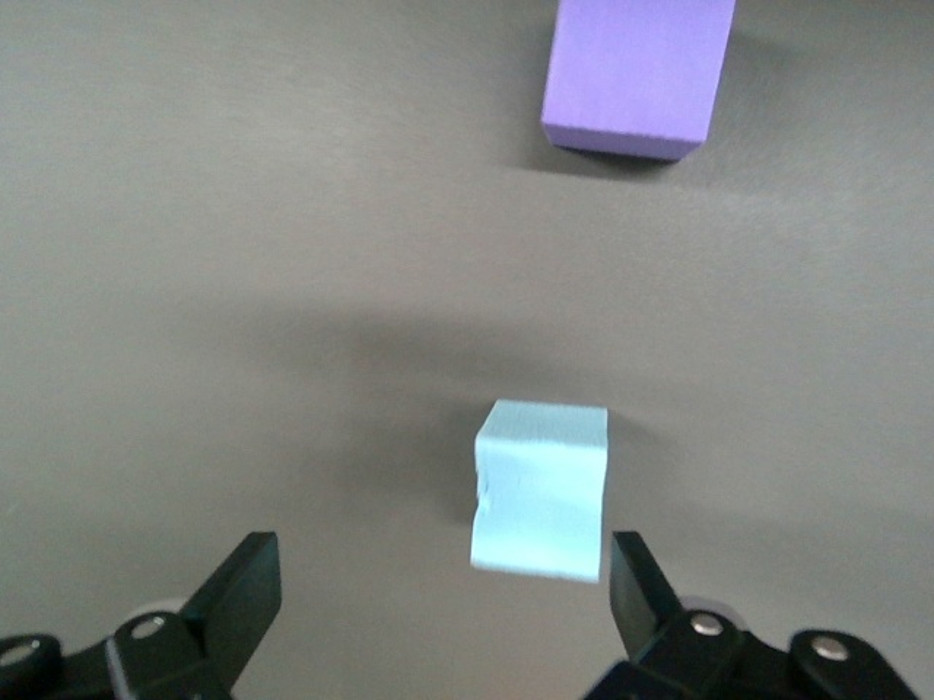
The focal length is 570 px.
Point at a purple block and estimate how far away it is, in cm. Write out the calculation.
Position in the image: (638, 69)
Edge pixels: (549, 61), (718, 83)
Size in the image = √((718 − 549)² + (83 − 61)²) = 170 px
True size ≈ 6.1 cm
Depth = focal length × true size / size in the image = 570 × 6.1 / 170 = 20.5 cm
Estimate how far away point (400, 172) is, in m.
0.288
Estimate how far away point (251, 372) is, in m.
0.329
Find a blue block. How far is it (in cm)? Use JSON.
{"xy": [542, 492], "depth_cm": 24.4}
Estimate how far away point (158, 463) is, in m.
0.355
